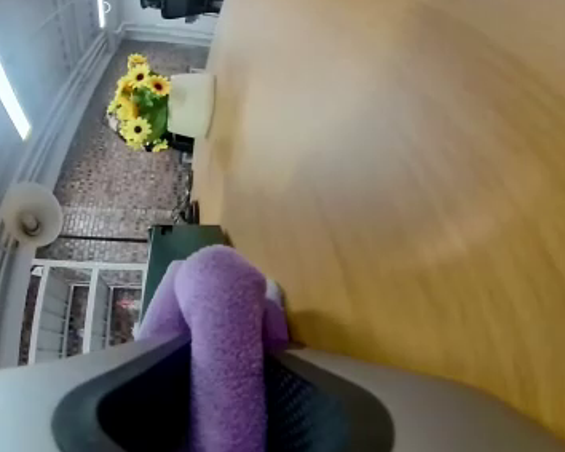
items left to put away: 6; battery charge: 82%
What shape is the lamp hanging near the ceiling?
Round, like a dome
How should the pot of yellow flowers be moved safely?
Hold it firmly by the pot and keep it upright, without squeezing the flowers.
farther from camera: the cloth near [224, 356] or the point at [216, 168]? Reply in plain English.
The point at [216, 168].
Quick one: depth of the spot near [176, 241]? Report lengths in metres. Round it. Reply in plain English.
Estimated at 0.23 m.
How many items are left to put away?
There are 6 items left to put away.
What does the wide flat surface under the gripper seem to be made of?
It seems to be made of wood or a wood-look material.
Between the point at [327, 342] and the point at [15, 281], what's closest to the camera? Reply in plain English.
Looks like the point at [327, 342].
